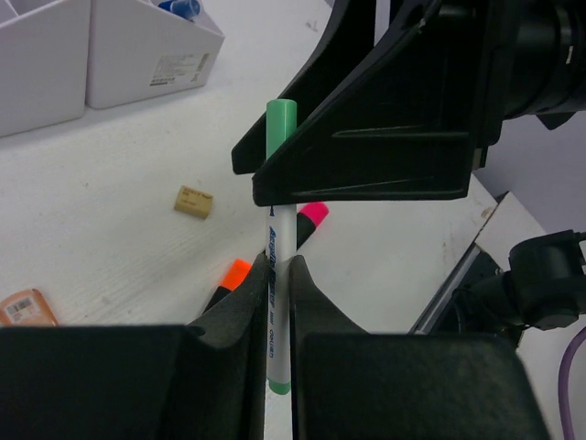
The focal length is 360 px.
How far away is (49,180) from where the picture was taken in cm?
29.8

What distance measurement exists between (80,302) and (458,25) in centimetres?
29.5

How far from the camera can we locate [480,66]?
0.384 ft

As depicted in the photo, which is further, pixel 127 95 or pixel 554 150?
pixel 554 150

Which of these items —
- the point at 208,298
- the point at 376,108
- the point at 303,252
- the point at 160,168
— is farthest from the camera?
the point at 303,252

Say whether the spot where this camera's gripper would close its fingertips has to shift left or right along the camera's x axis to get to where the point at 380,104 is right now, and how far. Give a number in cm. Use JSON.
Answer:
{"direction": "right", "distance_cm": 3.7}

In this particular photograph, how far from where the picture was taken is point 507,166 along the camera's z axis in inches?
25.19

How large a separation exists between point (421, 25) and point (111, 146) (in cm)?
31.3

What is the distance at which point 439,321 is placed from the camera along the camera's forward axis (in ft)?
1.39

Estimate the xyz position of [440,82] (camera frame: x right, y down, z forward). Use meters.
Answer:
(0.051, -0.050, 0.128)

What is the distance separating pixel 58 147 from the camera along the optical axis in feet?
1.03

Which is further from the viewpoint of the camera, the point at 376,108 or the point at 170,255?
the point at 170,255

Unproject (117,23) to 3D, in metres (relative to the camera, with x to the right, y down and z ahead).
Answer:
(-0.143, -0.157, 0.278)

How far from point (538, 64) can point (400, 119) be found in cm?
6.9

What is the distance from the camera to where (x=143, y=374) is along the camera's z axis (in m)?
0.03

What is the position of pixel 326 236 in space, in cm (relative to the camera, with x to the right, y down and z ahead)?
(3.2, 1.5, 41.2)

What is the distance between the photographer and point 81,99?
317 mm

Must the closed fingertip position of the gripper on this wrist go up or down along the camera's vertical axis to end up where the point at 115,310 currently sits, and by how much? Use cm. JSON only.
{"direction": "down", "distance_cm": 4.4}

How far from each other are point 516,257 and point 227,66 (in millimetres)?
418

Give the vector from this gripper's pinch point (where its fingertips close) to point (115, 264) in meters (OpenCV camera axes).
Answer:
(-0.143, 0.010, 0.145)

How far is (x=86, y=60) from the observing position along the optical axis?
286 millimetres

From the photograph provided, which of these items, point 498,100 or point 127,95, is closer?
point 498,100

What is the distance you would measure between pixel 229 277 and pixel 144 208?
10.1 cm

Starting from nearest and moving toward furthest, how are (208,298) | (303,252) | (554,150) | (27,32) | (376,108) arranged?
(376,108)
(27,32)
(208,298)
(303,252)
(554,150)

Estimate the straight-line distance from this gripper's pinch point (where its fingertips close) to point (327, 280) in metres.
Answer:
0.24

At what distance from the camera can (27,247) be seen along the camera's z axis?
269mm

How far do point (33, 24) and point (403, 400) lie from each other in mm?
310
